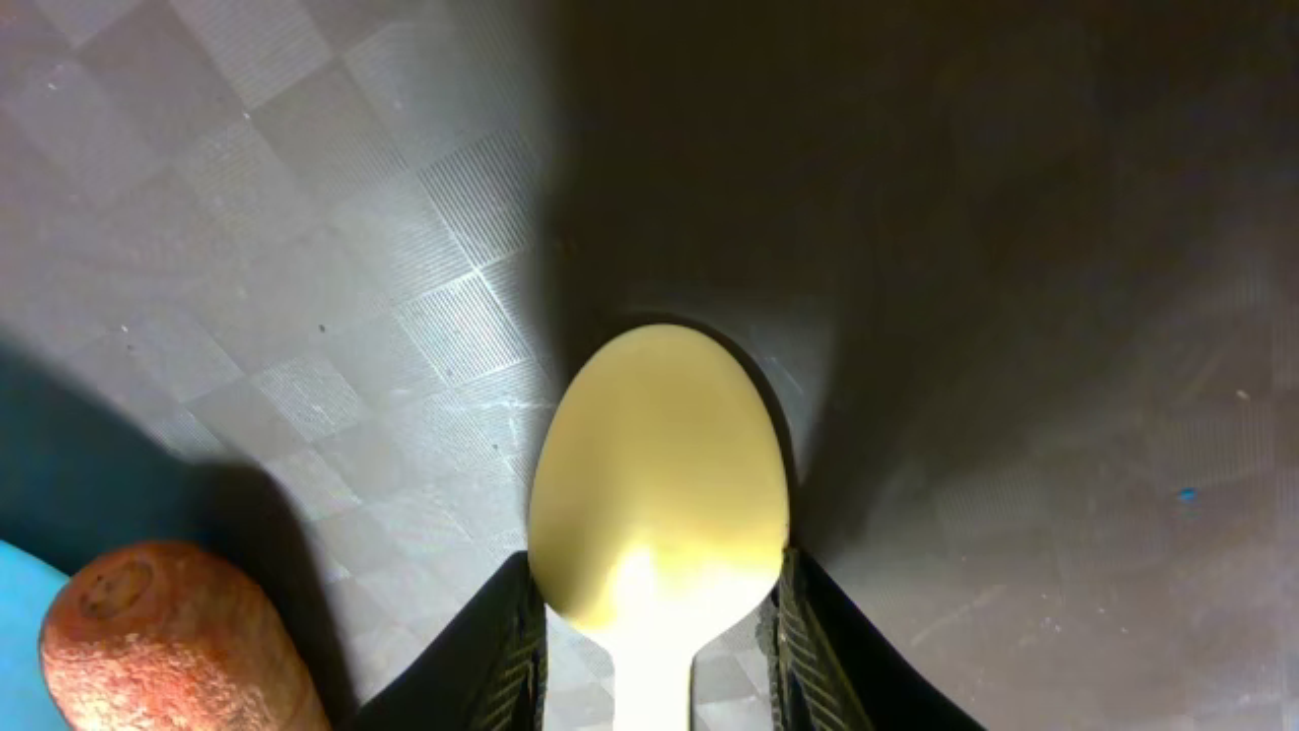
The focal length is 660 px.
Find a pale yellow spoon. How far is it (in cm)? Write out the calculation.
Pixel: (660, 494)
Edges: (529, 522), (787, 534)
Apparent span = sqrt((787 - 529)**2 + (534 - 522)**2) = 258 px
True span ~ 3.4 cm
Depth = focal length * true span / apparent span = 660 * 3.4 / 258 = 8.7 cm
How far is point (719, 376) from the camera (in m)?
0.077
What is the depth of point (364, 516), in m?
0.098
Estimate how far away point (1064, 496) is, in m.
0.084
